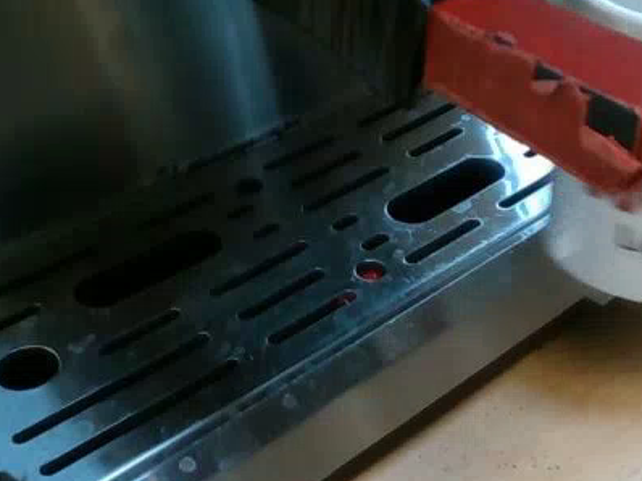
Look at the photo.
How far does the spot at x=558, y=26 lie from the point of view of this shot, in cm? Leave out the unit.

16.5

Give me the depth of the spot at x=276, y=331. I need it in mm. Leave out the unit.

317

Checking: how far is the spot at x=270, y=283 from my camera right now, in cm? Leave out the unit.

33.7

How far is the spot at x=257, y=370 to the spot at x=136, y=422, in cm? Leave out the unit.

4.0

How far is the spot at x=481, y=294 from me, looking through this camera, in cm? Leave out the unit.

33.9

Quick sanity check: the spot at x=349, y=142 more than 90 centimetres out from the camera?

no

